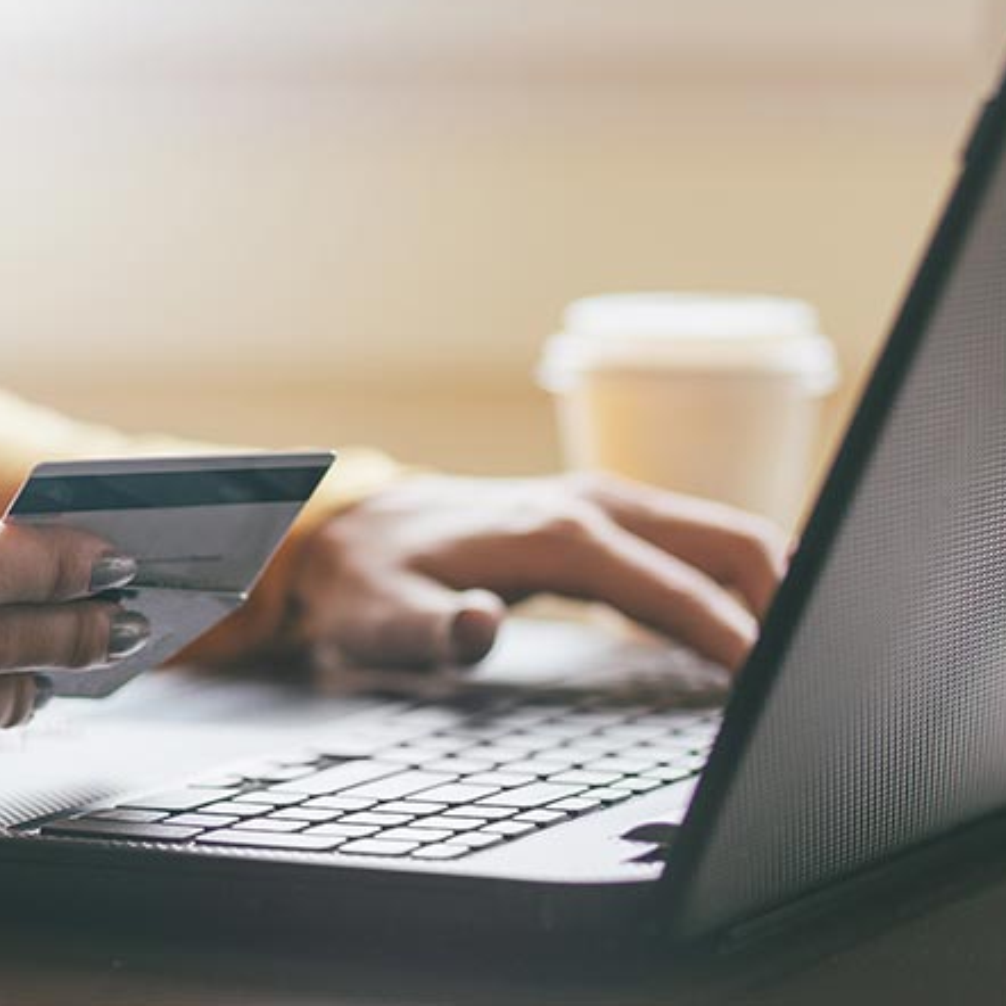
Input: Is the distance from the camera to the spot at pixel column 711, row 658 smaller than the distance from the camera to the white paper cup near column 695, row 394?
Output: Yes.
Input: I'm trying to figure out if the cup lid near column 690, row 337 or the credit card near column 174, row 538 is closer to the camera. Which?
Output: The credit card.
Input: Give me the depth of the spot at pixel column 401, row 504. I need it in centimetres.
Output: 119.4 cm.
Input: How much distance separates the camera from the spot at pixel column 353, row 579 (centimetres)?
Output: 115.1 cm.
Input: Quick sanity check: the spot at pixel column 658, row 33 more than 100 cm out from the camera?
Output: Yes.
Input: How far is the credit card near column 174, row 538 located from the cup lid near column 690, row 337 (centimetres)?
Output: 58.7 cm.
